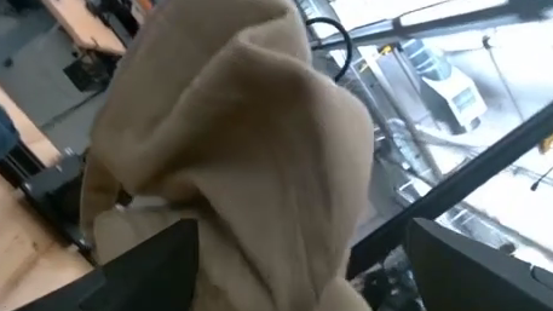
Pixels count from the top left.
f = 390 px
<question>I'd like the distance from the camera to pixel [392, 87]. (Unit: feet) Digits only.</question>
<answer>14.3</answer>
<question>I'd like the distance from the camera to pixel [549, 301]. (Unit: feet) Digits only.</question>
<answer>0.2</answer>
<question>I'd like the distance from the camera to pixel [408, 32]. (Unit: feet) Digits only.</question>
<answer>9.2</answer>
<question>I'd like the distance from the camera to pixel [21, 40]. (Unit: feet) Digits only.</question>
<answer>6.9</answer>
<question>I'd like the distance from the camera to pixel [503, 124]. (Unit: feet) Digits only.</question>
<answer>12.0</answer>
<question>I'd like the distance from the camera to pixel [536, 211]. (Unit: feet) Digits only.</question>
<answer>11.6</answer>
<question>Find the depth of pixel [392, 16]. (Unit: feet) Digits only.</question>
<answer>9.8</answer>
